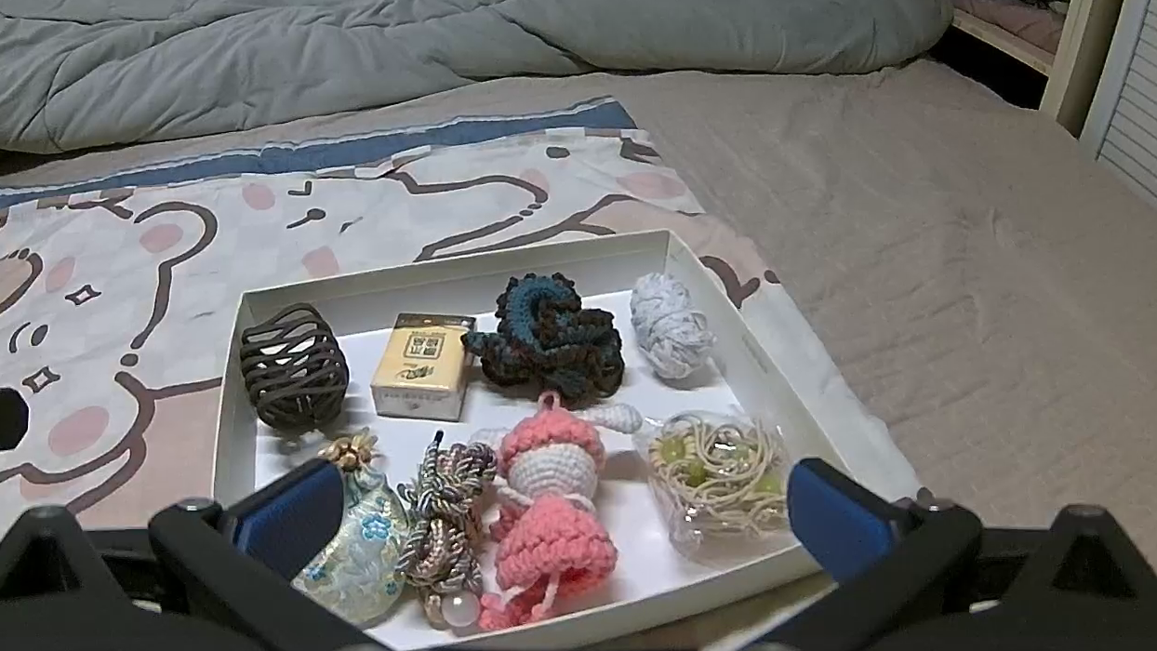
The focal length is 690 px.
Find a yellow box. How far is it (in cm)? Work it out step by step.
Location: (422, 365)
Opposite edges: (379, 361), (468, 371)
Apparent size = √((468 - 379)² + (371 - 361)²) = 90 px
Actual size ≈ 5.6 cm
Distance from the camera = focal length · actual size / apparent size = 690 · 5.6 / 90 = 42.9 cm
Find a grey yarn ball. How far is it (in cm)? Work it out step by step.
Location: (673, 337)
Opposite edges: (636, 342), (697, 310)
Apparent size = √((697 - 636)² + (342 - 310)²) = 69 px
Actual size ≈ 4.4 cm
Distance from the camera = focal length · actual size / apparent size = 690 · 4.4 / 69 = 44.0 cm
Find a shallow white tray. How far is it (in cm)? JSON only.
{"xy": [464, 269], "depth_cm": 47.5}
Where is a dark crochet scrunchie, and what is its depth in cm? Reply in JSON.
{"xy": [548, 337], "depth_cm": 40.4}
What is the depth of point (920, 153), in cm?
76.2
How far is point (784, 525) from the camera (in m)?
0.319
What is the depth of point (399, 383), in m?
0.399
